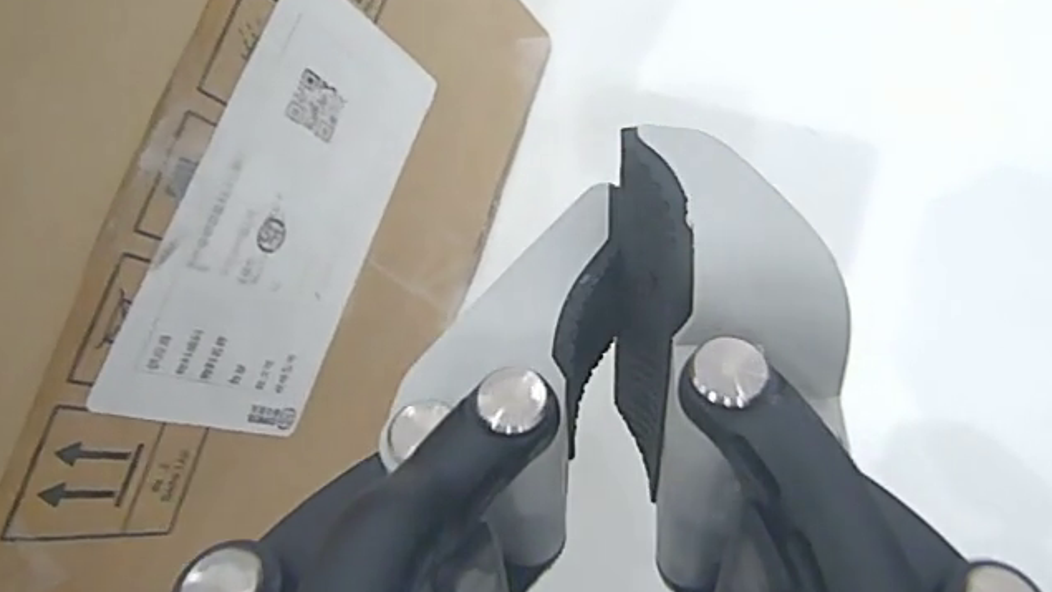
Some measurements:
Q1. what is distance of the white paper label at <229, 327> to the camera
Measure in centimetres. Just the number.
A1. 21.8

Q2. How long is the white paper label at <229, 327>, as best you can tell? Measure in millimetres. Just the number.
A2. 124

